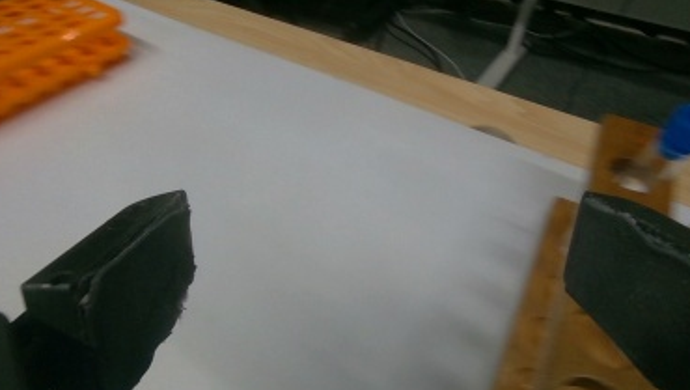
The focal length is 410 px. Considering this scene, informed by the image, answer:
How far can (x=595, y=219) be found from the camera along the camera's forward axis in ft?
0.258

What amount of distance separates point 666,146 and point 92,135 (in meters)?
0.383

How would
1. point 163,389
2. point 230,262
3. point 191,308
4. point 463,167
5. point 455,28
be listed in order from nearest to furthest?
point 163,389
point 191,308
point 230,262
point 463,167
point 455,28

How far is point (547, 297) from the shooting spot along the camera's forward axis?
227mm

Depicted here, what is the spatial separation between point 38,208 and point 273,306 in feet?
0.625

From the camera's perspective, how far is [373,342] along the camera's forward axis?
8.81 inches

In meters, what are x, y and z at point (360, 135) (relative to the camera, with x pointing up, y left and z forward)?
(0.050, -0.013, 0.337)

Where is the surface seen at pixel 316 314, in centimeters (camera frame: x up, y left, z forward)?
(-6.8, 1.7, 23.4)

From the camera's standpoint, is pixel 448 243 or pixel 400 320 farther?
pixel 448 243

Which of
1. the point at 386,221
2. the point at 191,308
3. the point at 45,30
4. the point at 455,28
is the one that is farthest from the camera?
the point at 455,28

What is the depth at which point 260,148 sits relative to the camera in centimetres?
32.6

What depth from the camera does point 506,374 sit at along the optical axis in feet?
0.664

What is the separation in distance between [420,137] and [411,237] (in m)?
0.103

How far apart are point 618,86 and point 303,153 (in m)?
1.607

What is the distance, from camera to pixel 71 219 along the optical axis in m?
0.276

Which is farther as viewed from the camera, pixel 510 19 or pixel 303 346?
pixel 510 19

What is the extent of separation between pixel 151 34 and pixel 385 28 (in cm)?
148.1

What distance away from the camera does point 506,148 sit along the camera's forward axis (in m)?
0.329

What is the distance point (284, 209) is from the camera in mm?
284

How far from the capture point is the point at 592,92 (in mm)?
1469

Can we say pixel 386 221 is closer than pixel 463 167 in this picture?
Yes

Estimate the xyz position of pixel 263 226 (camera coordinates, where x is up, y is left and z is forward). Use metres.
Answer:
(-0.021, 0.055, 0.274)

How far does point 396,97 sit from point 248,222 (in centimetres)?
21.2
